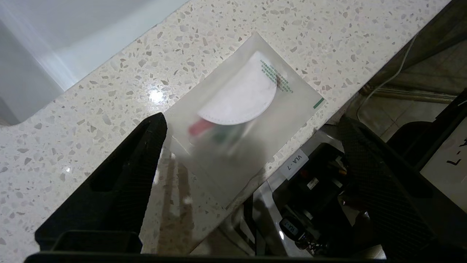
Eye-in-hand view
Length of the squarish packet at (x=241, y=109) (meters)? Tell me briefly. Judging from the image, the squarish packet at (x=241, y=109) is about 0.099 meters long.
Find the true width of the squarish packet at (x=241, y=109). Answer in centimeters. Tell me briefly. Edge to edge, the squarish packet at (x=241, y=109) spans 6.9 centimeters.
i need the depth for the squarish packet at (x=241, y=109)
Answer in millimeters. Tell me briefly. The camera sees the squarish packet at (x=241, y=109) at a depth of 159 millimeters.
